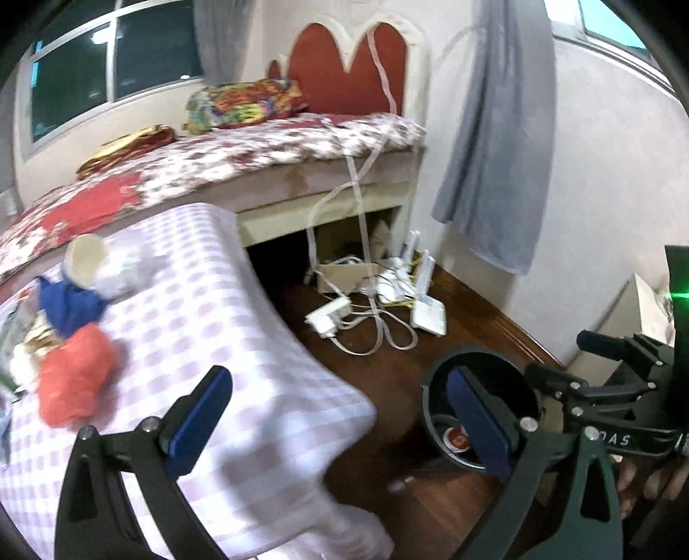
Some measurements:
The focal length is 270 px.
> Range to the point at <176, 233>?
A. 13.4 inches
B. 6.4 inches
A
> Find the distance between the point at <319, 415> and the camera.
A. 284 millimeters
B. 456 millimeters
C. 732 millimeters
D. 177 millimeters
D
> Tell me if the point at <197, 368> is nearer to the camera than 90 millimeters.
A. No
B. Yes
A
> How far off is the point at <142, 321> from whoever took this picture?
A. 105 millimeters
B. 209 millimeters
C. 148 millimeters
B
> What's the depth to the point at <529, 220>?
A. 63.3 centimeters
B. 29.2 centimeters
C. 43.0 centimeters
C
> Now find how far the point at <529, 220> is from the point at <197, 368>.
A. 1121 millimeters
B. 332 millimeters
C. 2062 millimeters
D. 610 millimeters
D
